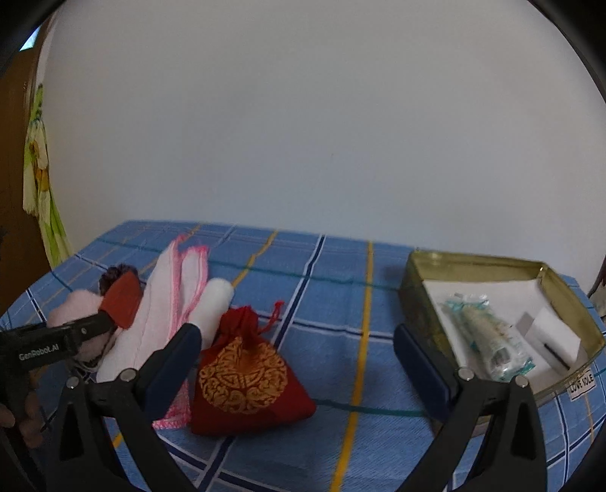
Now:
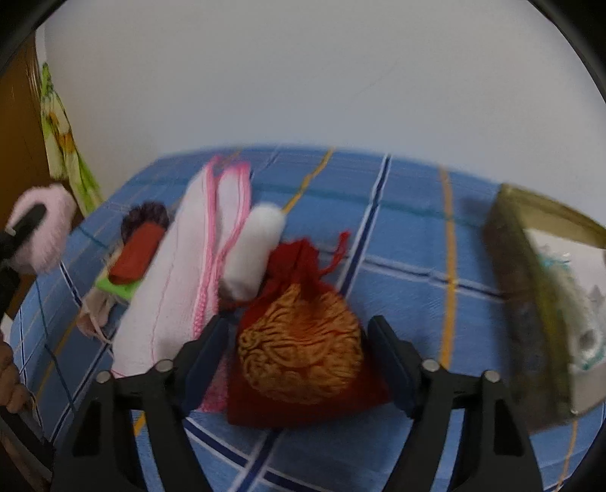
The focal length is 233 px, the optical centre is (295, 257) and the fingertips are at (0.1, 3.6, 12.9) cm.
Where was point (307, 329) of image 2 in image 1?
[247, 366]
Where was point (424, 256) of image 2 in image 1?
[342, 316]
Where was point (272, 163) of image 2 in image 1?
[225, 241]
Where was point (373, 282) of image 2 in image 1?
[299, 337]
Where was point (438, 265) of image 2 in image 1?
[354, 322]
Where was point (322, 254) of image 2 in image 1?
[261, 318]
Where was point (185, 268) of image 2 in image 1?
[156, 322]
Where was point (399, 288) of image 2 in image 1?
[320, 341]
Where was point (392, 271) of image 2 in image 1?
[315, 328]
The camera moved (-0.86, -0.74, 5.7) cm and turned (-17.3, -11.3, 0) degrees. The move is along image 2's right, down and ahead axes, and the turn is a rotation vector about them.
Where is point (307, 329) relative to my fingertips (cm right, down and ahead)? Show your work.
In image 1: (247, 366)
Lens distortion: too large to triangulate
Estimated depth ≈ 10.6 cm
Right of the camera = (x − centre x) × depth / focal length = (307 − 295) × 10.6 / 233 = 0.5 cm
Down from the camera = (y − centre y) × depth / focal length = (329 − 257) × 10.6 / 233 = 3.3 cm
Offset = (right, down, depth) − fingertips = (0.5, 3.3, 10.6) − (0.1, 3.6, 12.9) = (0.4, -0.3, -2.3) cm
Between the fingers? yes
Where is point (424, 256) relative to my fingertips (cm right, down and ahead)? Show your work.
In image 1: (342, 316)
Lens distortion: too large to triangulate
Estimated depth ≈ 15.9 cm
Right of the camera ≈ 9.8 cm
Down from the camera ≈ -0.1 cm
Offset = (right, down, depth) − fingertips = (9.8, -0.1, 15.9) − (0.1, 3.6, 12.9) = (9.7, -3.7, 3.0) cm
Between the fingers? no
